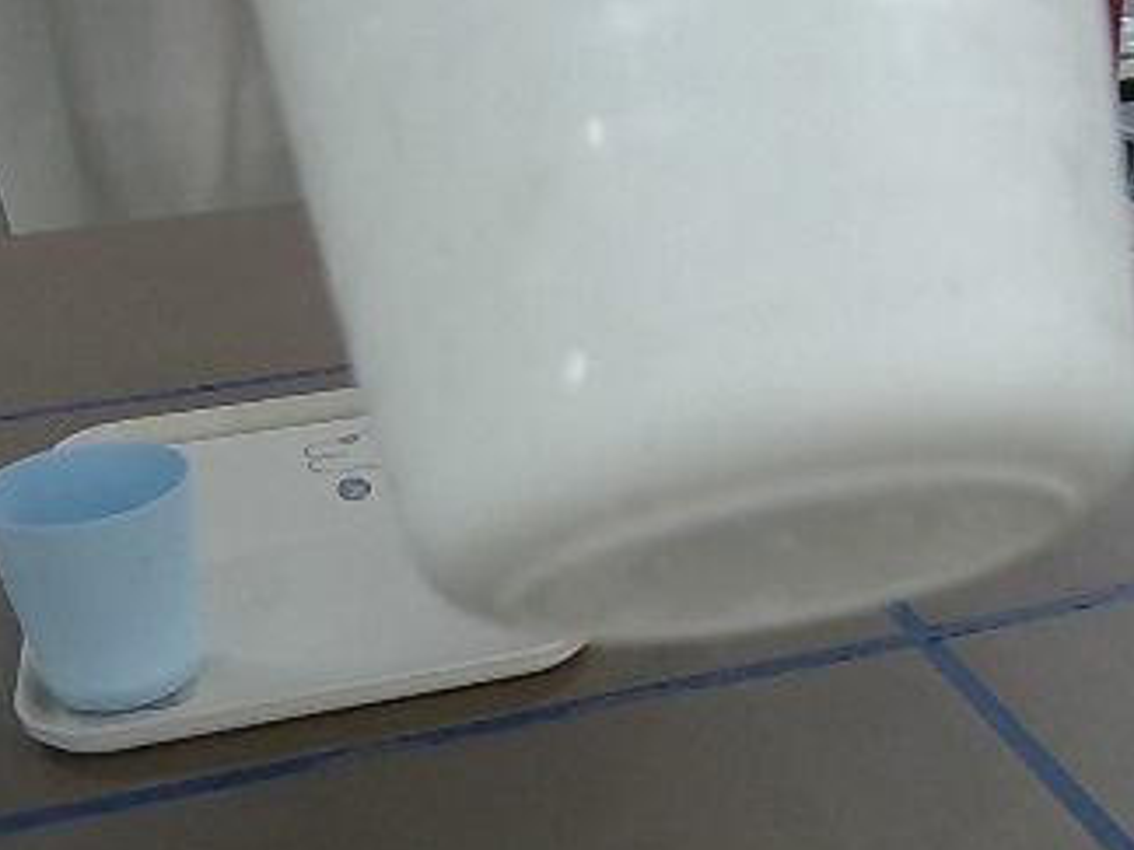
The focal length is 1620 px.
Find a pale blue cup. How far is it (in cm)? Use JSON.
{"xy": [89, 522], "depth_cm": 56.1}
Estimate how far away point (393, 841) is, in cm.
53.2
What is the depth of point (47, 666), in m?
0.598
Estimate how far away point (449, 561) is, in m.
0.190
